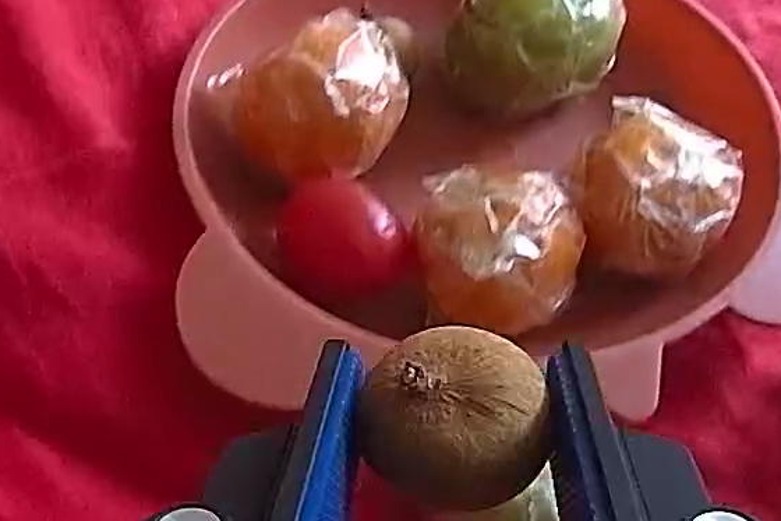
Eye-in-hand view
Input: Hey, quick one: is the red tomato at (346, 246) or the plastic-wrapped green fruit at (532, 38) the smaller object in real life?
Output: The red tomato
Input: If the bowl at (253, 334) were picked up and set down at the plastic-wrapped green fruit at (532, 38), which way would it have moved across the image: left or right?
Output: Right
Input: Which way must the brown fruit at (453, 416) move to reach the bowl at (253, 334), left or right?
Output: Left
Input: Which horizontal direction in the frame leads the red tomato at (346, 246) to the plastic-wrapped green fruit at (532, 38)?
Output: Right
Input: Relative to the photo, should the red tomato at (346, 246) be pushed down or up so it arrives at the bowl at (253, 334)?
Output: Down
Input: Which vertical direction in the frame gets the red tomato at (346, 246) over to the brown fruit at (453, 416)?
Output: Down
